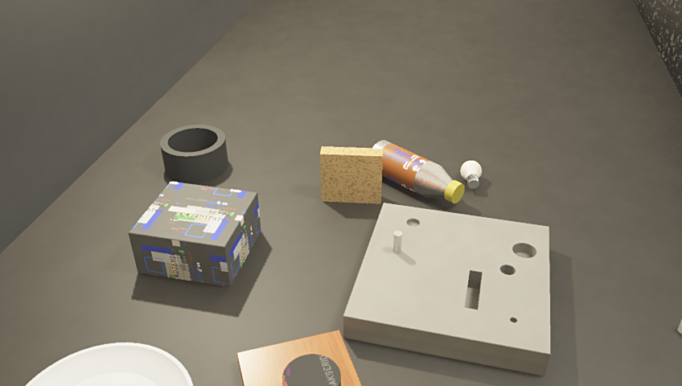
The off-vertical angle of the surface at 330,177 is 0 deg.
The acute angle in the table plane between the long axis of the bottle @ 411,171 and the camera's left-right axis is 45 deg.
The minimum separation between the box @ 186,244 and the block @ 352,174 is 4 in.
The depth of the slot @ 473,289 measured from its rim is 1 in.
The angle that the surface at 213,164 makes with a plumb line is 0 deg.
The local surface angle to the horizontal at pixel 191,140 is 90 deg.
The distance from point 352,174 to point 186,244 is 10 in.
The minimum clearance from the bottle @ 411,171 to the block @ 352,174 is 1 in.
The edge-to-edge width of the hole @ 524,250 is 1 in.
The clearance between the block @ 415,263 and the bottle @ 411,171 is 2 in.
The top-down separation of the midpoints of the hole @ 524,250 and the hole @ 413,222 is 6 in.
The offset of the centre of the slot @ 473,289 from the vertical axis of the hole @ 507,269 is 2 in.
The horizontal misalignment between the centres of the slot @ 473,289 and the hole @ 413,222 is 5 in.
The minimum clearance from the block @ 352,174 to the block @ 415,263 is 2 in.
